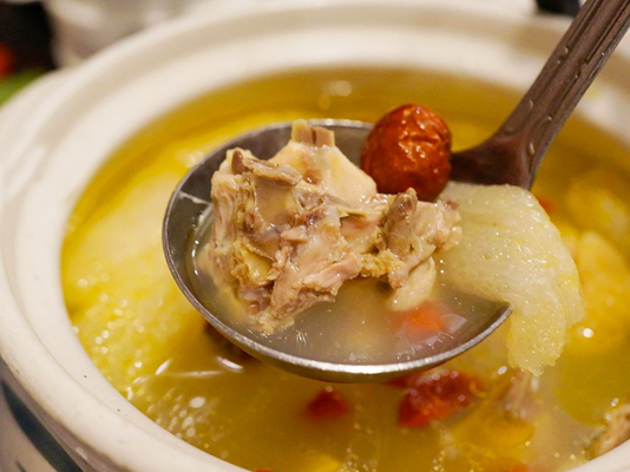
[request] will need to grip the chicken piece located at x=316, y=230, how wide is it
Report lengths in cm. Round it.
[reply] 6 cm
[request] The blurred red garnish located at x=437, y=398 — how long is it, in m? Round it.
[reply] 0.02 m
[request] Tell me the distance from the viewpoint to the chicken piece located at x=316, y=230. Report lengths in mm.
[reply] 242 mm
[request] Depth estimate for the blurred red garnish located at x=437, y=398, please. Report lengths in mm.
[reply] 267 mm
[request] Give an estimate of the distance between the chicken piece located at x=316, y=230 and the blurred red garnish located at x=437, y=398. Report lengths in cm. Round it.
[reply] 6 cm
